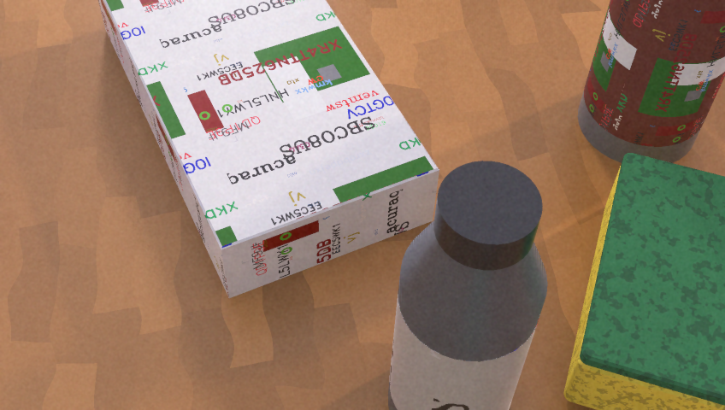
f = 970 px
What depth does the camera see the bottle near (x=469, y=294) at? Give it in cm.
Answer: 28.5 cm.
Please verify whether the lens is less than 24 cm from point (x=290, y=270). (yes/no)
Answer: No.
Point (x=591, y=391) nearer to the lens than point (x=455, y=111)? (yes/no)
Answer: Yes.
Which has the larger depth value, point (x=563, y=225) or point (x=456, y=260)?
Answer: Point (x=563, y=225).
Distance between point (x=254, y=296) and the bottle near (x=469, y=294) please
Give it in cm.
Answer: 14.4 cm.
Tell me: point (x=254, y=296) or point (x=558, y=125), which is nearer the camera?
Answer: Point (x=254, y=296).
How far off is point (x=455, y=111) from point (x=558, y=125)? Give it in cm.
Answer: 5.0 cm.
